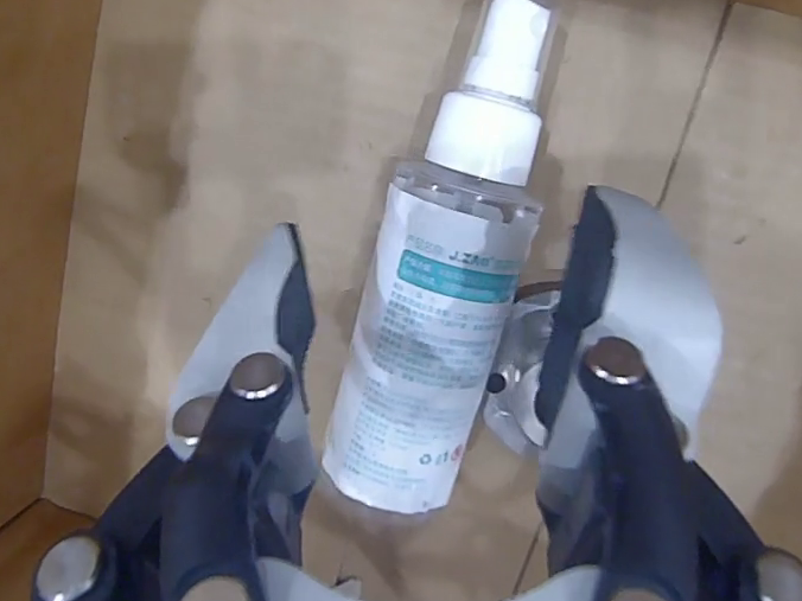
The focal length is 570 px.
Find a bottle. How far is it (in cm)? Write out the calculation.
Location: (459, 217)
Edge pixels: (367, 503), (530, 1)
Size in pixels = √((530 − 367)² + (503 − 1)²) = 528 px
Physical size ≈ 13.2 cm
Depth = focal length × physical size ÷ size in pixels = 570 × 13.2 ÷ 528 = 14.2 cm
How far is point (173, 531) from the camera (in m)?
0.066
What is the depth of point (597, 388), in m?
0.080
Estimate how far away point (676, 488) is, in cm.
6.9
